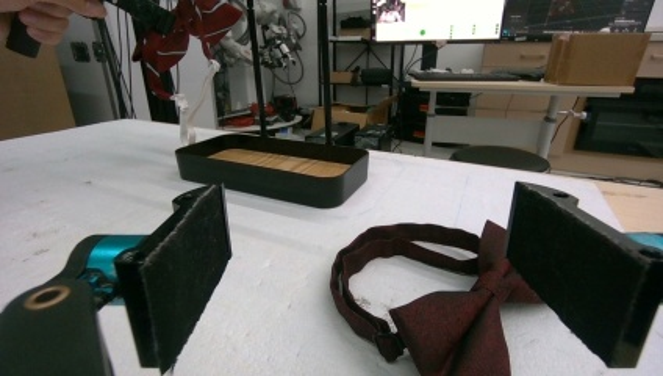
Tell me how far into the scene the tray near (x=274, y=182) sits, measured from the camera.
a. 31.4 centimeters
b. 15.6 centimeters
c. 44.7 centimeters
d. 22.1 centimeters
a. 31.4 centimeters
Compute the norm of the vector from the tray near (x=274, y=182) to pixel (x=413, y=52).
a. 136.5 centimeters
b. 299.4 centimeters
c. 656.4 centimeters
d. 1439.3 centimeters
b. 299.4 centimeters
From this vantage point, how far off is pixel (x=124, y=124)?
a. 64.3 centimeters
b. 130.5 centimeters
a. 64.3 centimeters
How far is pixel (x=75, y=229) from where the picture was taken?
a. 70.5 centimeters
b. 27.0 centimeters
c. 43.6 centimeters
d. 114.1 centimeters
b. 27.0 centimeters
